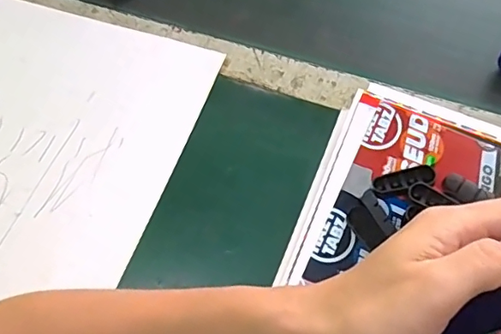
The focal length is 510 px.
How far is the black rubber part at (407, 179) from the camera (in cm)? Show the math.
Edge pixels: (372, 188), (435, 173)
True span ≈ 4.9 cm
Span in the image = √((435 - 372)² + (188 - 173)²) = 65 px
Depth = focal length × true span / span in the image = 510 × 4.9 / 65 = 38.4 cm
